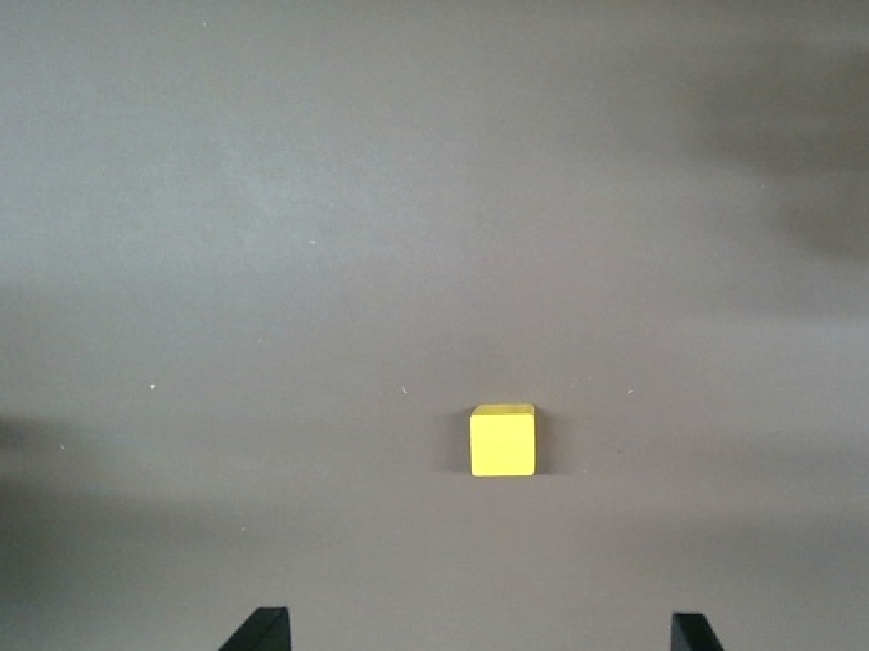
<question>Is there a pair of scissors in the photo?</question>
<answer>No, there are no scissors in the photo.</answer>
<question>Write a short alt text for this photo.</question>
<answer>Yellow cube on a plain grey surface</answer>
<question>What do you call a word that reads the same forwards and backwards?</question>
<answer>A word that reads the same in both directions is called a palindrome.</answer>
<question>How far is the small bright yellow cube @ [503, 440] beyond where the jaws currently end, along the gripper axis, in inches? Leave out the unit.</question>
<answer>13.6</answer>
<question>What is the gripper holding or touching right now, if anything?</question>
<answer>The gripper isn't holding or touching anything.</answer>
